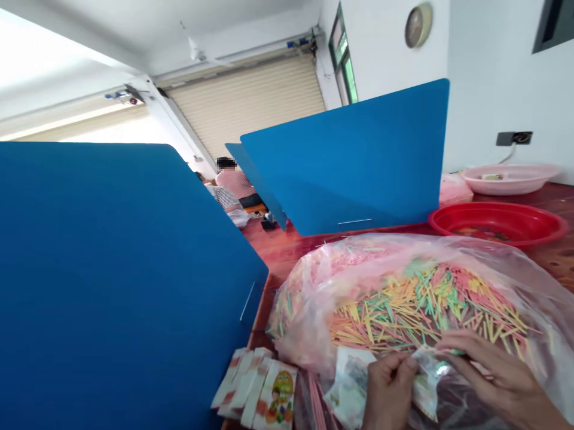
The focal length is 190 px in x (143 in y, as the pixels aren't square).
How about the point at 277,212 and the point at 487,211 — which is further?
the point at 277,212

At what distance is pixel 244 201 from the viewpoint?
2.606 m

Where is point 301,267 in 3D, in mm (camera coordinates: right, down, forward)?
(47, 218, 582)

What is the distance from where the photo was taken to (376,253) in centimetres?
52.8

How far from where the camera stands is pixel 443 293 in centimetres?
40.6

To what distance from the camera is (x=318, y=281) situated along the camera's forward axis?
1.553 feet

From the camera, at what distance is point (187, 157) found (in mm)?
5057

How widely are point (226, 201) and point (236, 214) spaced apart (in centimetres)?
22.2

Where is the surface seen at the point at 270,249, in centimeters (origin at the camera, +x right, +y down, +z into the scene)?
(-7.5, 22.1, 92.7)

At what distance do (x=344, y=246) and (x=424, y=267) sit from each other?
0.243 metres

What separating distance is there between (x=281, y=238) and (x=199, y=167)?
5.383 metres

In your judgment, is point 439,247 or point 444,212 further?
point 444,212

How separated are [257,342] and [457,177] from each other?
119.5 cm

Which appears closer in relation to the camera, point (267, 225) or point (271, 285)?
point (271, 285)

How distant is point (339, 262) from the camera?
529mm

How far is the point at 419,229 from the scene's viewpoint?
2.408ft

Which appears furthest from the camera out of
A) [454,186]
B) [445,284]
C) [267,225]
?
[267,225]

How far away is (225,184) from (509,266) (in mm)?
2414

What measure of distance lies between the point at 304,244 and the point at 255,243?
319 mm

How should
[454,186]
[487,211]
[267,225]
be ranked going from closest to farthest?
[487,211], [454,186], [267,225]

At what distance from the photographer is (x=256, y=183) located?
831 millimetres

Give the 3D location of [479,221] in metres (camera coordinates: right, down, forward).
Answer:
(0.698, 0.031, 0.581)

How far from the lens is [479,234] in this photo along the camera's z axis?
57.3cm
